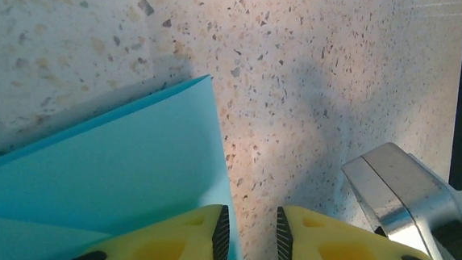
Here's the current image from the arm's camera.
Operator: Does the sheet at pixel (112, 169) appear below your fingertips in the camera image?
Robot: No.
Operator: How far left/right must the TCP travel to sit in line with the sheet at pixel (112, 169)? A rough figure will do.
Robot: Left by 4 centimeters.
